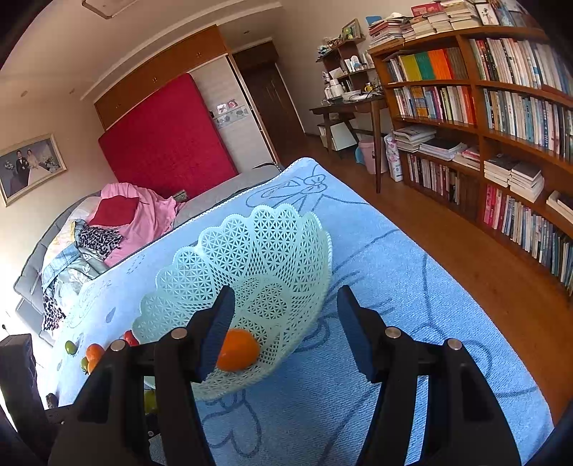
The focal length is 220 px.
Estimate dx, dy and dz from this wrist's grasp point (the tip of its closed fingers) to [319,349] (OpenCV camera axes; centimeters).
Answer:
(2.7, 5.3, 2.6)

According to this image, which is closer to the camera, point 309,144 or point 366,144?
point 366,144

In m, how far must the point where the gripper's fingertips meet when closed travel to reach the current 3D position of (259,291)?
0.103

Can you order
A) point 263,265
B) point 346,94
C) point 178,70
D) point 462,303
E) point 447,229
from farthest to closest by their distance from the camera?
point 178,70 → point 346,94 → point 447,229 → point 263,265 → point 462,303

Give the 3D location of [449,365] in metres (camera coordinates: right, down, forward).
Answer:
(0.056, 0.044, 0.049)

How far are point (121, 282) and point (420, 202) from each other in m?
1.699

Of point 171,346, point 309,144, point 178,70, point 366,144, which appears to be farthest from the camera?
point 309,144

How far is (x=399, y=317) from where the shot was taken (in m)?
0.148

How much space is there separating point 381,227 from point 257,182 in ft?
5.218

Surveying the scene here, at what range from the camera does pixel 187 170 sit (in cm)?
279.8

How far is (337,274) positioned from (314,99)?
155.15 inches

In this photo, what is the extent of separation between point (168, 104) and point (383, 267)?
3275 mm

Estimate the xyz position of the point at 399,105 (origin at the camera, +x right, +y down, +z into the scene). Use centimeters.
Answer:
(85.1, -95.0, 125.3)

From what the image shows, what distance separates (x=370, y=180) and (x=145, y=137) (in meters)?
2.985

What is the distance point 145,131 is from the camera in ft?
8.030

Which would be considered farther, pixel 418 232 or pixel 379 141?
pixel 379 141

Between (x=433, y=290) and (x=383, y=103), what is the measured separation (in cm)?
167.9

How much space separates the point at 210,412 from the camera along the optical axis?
5.29 inches

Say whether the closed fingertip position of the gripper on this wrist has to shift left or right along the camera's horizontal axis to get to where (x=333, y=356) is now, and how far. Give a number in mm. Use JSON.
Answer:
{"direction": "right", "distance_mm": 37}

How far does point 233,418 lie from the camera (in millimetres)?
125

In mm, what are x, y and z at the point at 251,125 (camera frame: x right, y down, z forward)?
(-493, -1659, 3028)

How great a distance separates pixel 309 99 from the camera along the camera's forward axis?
354.5cm

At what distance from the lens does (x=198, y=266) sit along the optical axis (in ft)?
0.874

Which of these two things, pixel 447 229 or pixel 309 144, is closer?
pixel 447 229

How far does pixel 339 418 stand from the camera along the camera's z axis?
0.341ft

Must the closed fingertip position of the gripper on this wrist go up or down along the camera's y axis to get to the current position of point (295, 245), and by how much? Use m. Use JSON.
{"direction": "up", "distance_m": 0.026}

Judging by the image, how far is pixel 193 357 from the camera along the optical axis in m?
0.066
